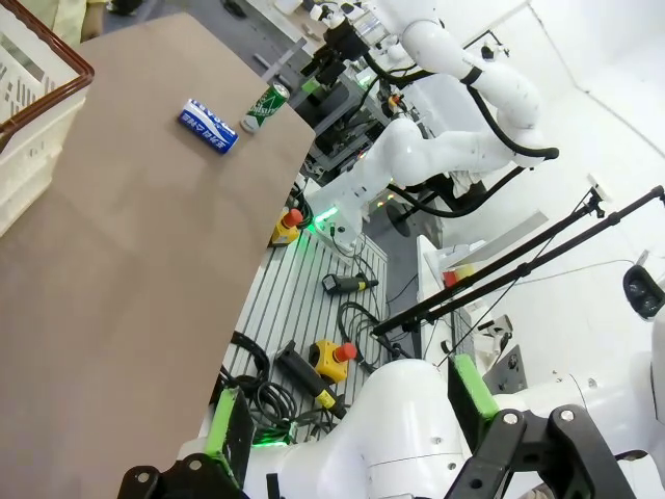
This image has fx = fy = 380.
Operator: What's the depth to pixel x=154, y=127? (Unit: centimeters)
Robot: 66.1 centimeters
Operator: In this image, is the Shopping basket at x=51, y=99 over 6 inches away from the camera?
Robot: Yes
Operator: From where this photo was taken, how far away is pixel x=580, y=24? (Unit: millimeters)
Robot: 2218 millimeters
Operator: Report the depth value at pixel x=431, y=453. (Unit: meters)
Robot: 0.346 meters
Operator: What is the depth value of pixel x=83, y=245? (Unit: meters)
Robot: 0.444 meters
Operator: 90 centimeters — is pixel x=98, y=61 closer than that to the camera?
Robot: Yes
